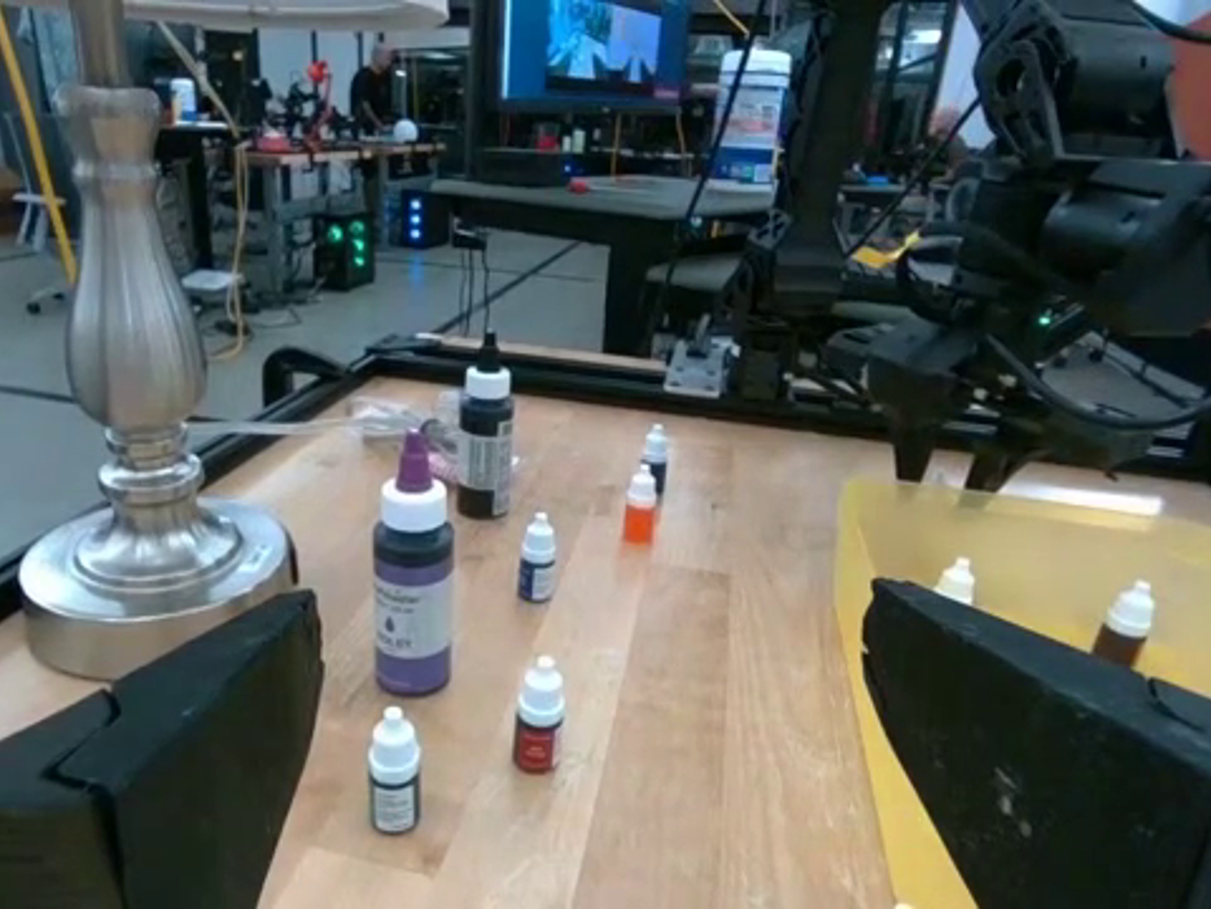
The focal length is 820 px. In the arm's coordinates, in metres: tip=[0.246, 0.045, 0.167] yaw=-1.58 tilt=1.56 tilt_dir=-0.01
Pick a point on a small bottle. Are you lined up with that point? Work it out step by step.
Small bottle: pixel (394, 746)
Spot straight below the gripper: below the image
Gap right in the image ≈ -0.043 m
Gap up in the image ≈ 0.134 m
Image right, in the arm's axes = (cos(yaw), sin(yaw)) = (cos(-1.58), sin(-1.58)) = (-0.009, -1.000)
Image up, in the arm's axes = (-sin(yaw), cos(yaw)) = (1.000, -0.009)
Move = gap right · image right + gap up · image up = -0.043 · (-0.009, -1.000) + 0.134 · (1.000, -0.009) = (0.134, 0.042) m
Target = tip + move = (0.246, 0.045) + (0.134, 0.042) = (0.380, 0.087) m
Distance to move = √(0.134² + 0.042²) = 0.140 m
Lined up (within 0.02 m)? 0.140 ≥ 0.02, so no
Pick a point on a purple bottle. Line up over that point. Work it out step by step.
Purple bottle: pixel (412, 531)
Spot straight below the gripper: below the image
Gap right in the image ≈ -0.046 m
Gap up in the image ≈ 0.205 m
Image right, in the arm's axes = (cos(yaw), sin(yaw)) = (cos(-1.58), sin(-1.58)) = (-0.009, -1.000)
Image up, in the arm's axes = (-sin(yaw), cos(yaw)) = (1.000, -0.009)
Move = gap right · image right + gap up · image up = -0.046 · (-0.009, -1.000) + 0.205 · (1.000, -0.009) = (0.205, 0.044) m
Target = tip + move = (0.246, 0.045) + (0.205, 0.044) = (0.451, 0.089) m
Distance to move = √(0.205² + 0.044²) = 0.210 m
Lined up to begin with (within 0.02 m)? 0.210 ≥ 0.02, so no
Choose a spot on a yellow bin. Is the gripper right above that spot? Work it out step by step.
Yellow bin: pixel (1055, 554)
Spot straight below the gripper: below the image
Gap right in the image ≈ 0.284 m
Gap up in the image ≈ 0.289 m
Image right, in the arm's axes = (cos(yaw), sin(yaw)) = (cos(-1.58), sin(-1.58)) = (-0.009, -1.000)
Image up, in the arm's axes = (-sin(yaw), cos(yaw)) = (1.000, -0.009)
Move = gap right · image right + gap up · image up = 0.284 · (-0.009, -1.000) + 0.289 · (1.000, -0.009) = (0.286, -0.287) m
Target = tip + move = (0.246, 0.045) + (0.286, -0.287) = (0.532, -0.242) m
Distance to move = √(0.286² + (-0.287)²) = 0.405 m
Lined up (within 0.02 m)? 0.405 ≥ 0.02, so no
